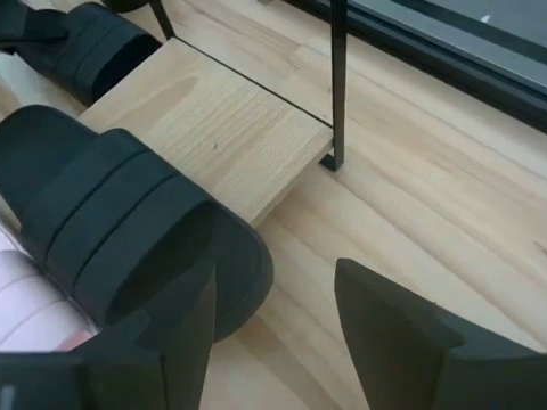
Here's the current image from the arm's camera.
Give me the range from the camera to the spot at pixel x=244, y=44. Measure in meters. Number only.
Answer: 0.396
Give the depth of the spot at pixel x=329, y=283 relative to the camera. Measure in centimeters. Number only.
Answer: 26.7
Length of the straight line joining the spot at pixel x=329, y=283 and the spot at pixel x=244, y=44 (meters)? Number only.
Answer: 0.271
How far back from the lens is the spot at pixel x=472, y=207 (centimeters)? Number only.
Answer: 27.5
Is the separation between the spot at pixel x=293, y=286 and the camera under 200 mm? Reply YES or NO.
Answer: NO
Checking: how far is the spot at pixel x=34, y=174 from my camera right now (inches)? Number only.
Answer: 9.8
